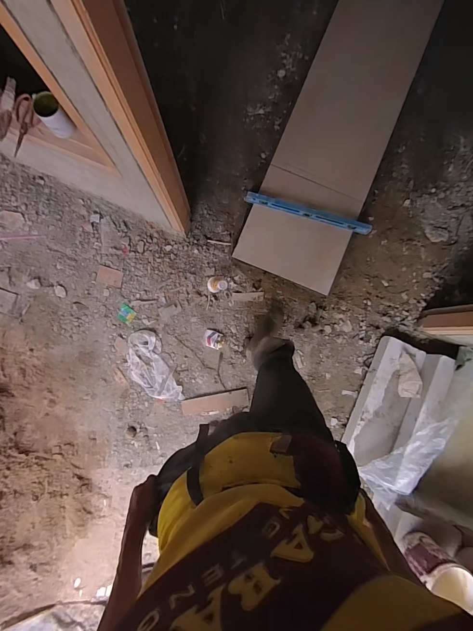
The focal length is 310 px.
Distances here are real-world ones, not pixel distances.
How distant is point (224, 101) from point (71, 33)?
139.6 cm

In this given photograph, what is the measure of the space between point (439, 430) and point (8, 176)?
2329 millimetres

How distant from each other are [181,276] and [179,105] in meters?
0.935

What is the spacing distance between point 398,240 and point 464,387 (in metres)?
0.778

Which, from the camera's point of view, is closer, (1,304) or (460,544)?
(460,544)

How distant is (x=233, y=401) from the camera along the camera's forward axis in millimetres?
1550

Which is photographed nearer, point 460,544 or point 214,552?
point 214,552

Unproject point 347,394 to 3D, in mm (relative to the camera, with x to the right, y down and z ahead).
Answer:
(580, 416, 1623)

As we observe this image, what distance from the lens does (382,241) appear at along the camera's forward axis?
1.628 metres

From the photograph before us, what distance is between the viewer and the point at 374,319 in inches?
63.64

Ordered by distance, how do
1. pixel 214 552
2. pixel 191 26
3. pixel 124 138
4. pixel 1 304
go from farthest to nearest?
pixel 191 26 > pixel 1 304 > pixel 124 138 > pixel 214 552

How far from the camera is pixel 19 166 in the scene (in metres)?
1.532

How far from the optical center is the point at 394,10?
154.7 cm

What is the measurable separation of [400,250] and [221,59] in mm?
1424

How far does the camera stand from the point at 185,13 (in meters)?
1.684

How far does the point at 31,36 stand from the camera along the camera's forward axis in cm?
55.7

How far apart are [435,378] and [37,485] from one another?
1.901m

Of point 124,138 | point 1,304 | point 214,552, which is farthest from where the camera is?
point 1,304

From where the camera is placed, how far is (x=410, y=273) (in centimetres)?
161.6

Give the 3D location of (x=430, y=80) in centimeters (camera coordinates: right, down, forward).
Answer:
(98.5, -119.1, 156.9)

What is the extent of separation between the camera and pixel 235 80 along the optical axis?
1687 mm

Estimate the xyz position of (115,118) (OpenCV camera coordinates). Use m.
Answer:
(-0.280, -0.458, 0.719)

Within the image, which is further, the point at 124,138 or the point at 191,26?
the point at 191,26
